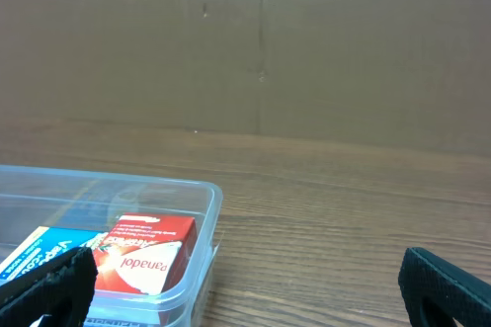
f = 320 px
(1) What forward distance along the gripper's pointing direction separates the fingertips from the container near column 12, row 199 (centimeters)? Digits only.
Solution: 20.4
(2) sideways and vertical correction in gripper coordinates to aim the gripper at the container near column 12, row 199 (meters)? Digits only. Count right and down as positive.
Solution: -0.241, 0.114
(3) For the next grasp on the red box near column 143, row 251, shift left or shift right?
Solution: left
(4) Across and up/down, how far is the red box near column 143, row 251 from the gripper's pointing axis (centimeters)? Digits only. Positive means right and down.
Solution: -7.9, 10.8
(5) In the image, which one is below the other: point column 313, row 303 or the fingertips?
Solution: point column 313, row 303
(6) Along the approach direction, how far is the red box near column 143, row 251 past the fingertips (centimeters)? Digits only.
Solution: 12.3
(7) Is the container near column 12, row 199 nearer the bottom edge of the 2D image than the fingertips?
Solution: no
